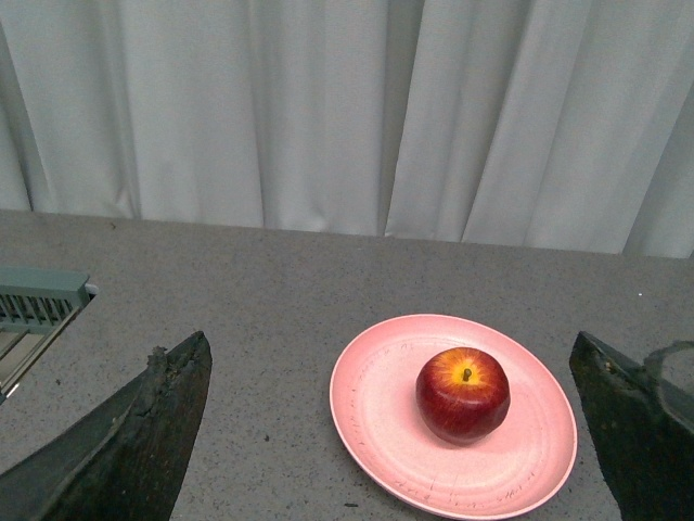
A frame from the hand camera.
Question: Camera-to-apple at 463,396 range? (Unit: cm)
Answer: It's roughly 35.5 centimeters from the lens.

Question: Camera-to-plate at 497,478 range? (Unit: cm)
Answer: It's roughly 36.4 centimeters from the lens.

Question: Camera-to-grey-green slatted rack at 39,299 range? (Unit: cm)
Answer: It's roughly 57.5 centimeters from the lens.

